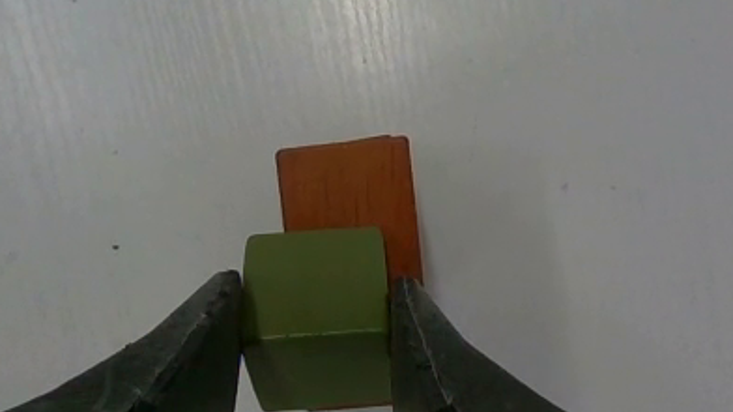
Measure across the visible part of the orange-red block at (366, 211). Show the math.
True size ≈ 3.0 cm
Endpoints: (282, 220), (416, 206)
Size in the image = √((416 − 282)² + (220 − 206)²) = 135 px
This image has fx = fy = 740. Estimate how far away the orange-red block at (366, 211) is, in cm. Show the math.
Depth = focal length × true size / size in the image = 740 × 3.0 / 135 = 16.4 cm
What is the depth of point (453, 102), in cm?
23.2
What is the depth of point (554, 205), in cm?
23.1
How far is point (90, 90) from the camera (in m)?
0.24
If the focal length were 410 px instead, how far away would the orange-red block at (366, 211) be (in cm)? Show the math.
Depth = focal length × true size / size in the image = 410 × 3.0 / 135 = 9.1 cm
